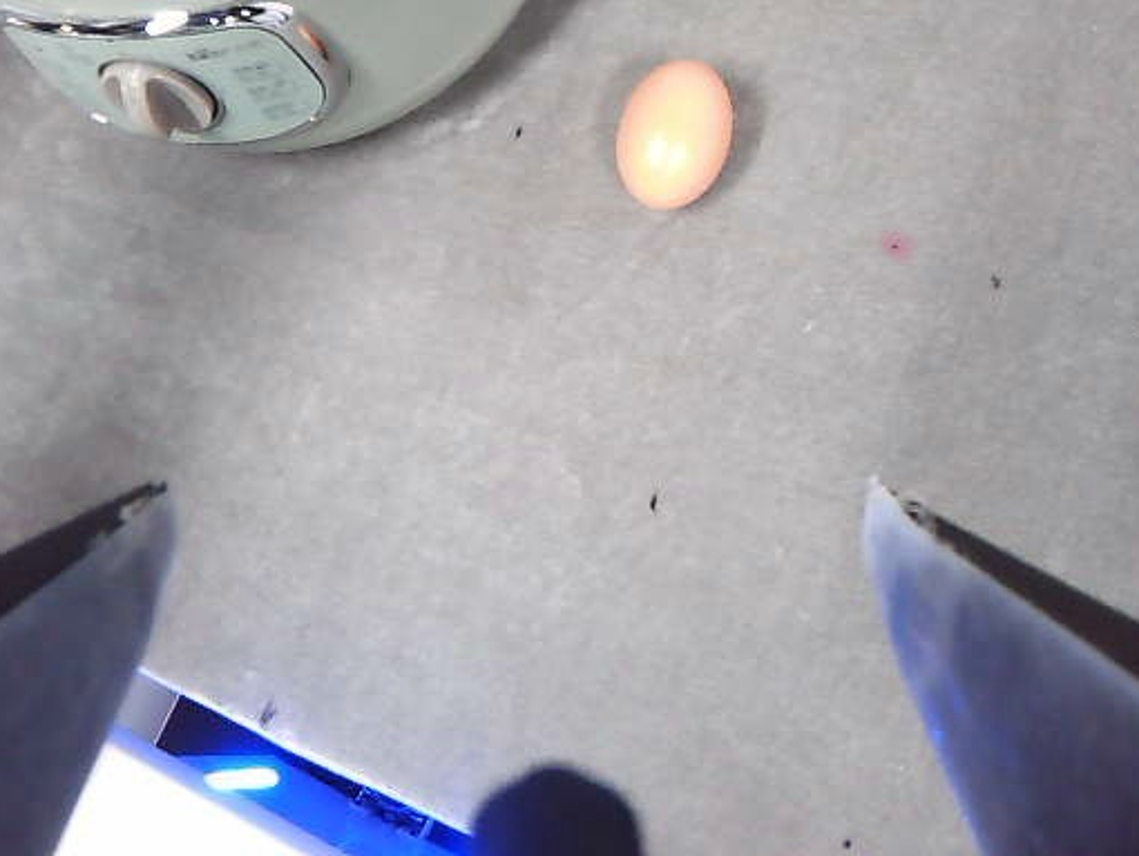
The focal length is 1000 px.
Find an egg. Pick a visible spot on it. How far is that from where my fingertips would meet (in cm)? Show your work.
Where the fingertips would meet: pixel (541, 510), depth ≈ 13.4 cm
Egg: pixel (675, 128), depth ≈ 37.3 cm
Forward = object depth - fingertip depth = 37.3 - 13.4 = 23.9 cm
Right of the fingertips ≈ 4.9 cm
Down from the fingertips ≈ -9.6 cm
Total distance = √(forward² + right² + down²) = √(23.9² + 4.9² + (-9.6)²) = 26.2 cm
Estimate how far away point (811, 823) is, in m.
0.33
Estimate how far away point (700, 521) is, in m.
0.37
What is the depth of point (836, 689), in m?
0.34
